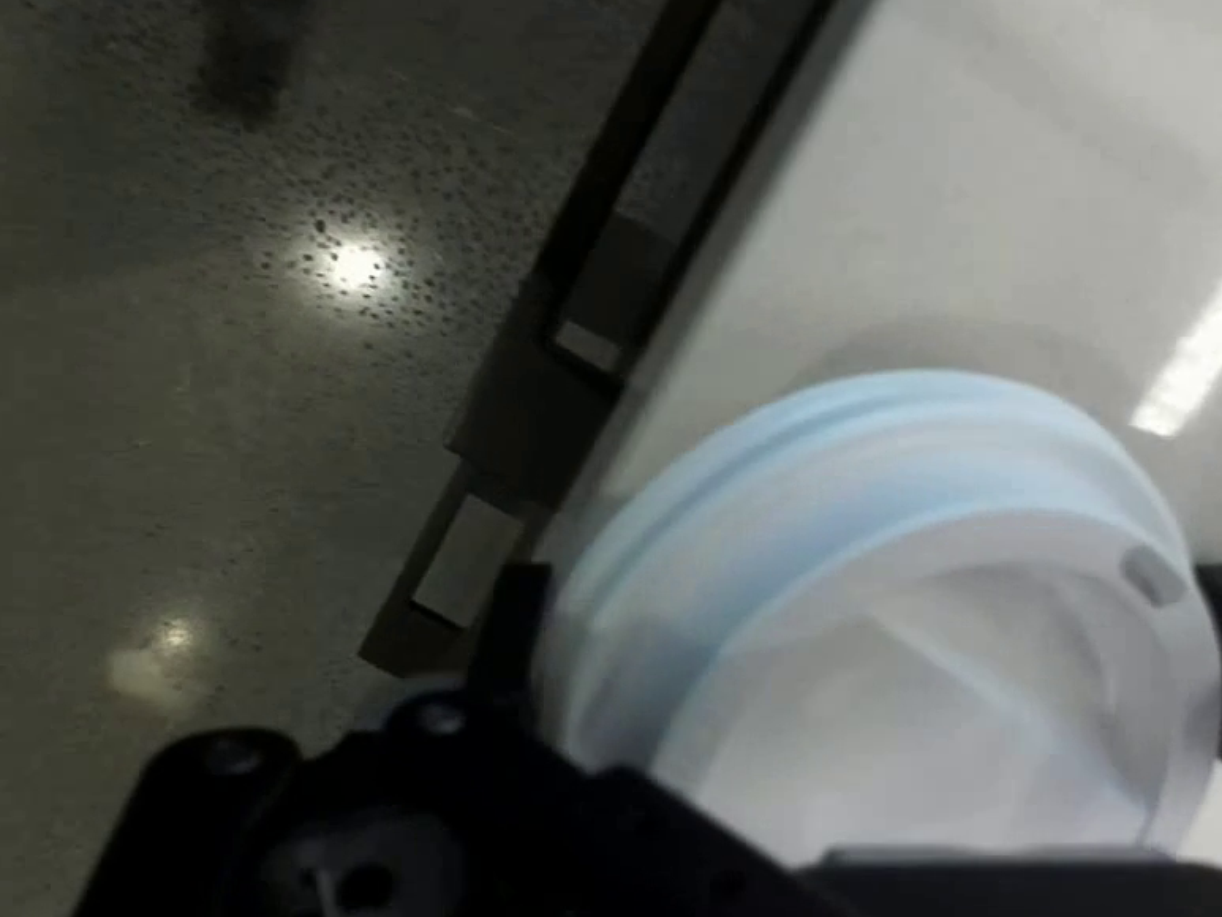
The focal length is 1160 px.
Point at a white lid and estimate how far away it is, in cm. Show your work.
Location: (882, 644)
Endpoints: (546, 625), (1208, 608)
Apparent size = √((1208 - 546)² + (625 - 608)²) = 662 px
Real size ≈ 7.8 cm
Distance = focal length · real size / apparent size = 1160 · 7.8 / 662 = 13.7 cm
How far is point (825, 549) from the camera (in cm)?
12.5
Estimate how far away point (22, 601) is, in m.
1.139
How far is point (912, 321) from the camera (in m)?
0.152
